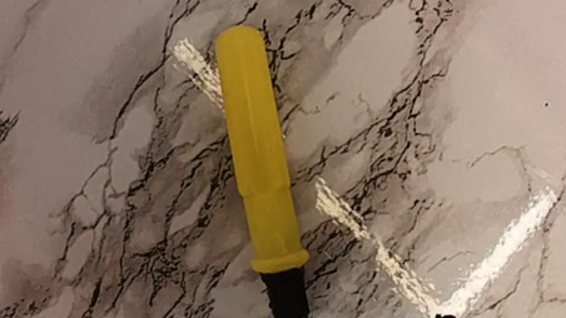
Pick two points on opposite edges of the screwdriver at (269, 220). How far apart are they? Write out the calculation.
Real span ≈ 1.5 cm
Opposite edges: (248, 225), (295, 216)
Apparent span = √((295 − 248)² + (225 − 216)²) = 48 px
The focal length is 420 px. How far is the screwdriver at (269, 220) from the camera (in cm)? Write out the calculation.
Distance from the camera = focal length × real span / apparent span = 420 × 1.5 / 48 = 13.1 cm
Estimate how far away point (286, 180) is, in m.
0.132
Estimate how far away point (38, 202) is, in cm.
14.1
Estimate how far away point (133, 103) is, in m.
0.147
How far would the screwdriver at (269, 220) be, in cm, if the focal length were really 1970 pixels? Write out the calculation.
Distance from the camera = focal length × real span / apparent span = 1970 × 1.5 / 48 = 61.6 cm
